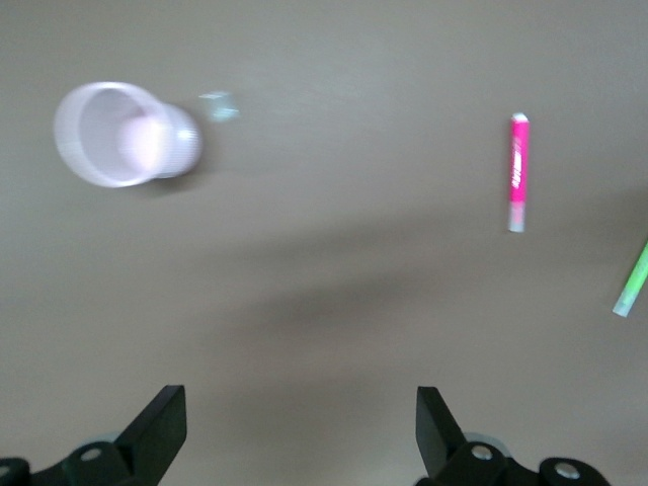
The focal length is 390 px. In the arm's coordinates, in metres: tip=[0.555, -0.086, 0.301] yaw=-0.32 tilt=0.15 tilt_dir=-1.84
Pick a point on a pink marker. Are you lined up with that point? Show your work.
Pink marker: at (518, 122)
Where the gripper would land: (316, 237)
Error right in the picture ≈ 0.229 m
Error up in the picture ≈ 0.126 m
Picture right, in the arm's axes = (cos(yaw), sin(yaw)) = (cos(-0.32), sin(-0.32)) = (0.949, -0.315)
Picture up, in the arm's axes = (-sin(yaw), cos(yaw)) = (0.315, 0.949)
Move = error right · picture right + error up · picture up = 0.229 · (0.949, -0.315) + 0.126 · (0.315, 0.949) = (0.257, 0.047) m
Goal = tip + move = (0.555, -0.086) + (0.257, 0.047) = (0.812, -0.039) m
Distance to move = √(0.257² + 0.047²) = 0.261 m
Lined up (within 0.02 m)? 0.261 ≥ 0.02, so no
